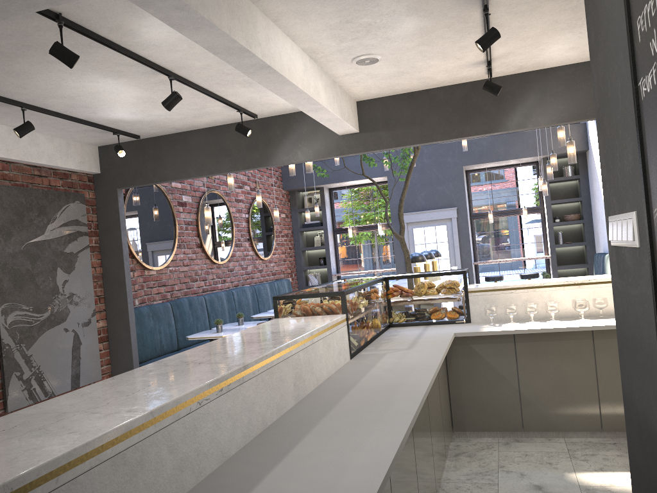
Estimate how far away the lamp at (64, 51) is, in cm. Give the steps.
Edges: (58, 23), (77, 61)
Physical span ≈ 23.3 cm
Span in the image = √((77 - 58)² + (61 - 23)²) = 42 px
Focal length ≈ 570 px
Distance from the camera = focal length · physical span / span in the image = 570 · 23.3 / 42 = 316.2 cm
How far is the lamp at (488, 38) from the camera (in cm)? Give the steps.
Edges: (477, 48), (498, 30)
Physical span ≈ 16.8 cm
Span in the image = √((498 - 477)² + (48 - 30)²) = 28 px
Distance from the camera = focal length · physical span / span in the image = 570 · 16.8 / 28 = 342.0 cm
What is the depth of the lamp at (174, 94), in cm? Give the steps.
Edges: (172, 79), (162, 106)
Physical span ≈ 20.8 cm
Span in the image = √((172 - 162)² + (106 - 79)²) = 29 px
Distance from the camera = focal length · physical span / span in the image = 570 · 20.8 / 29 = 408.8 cm
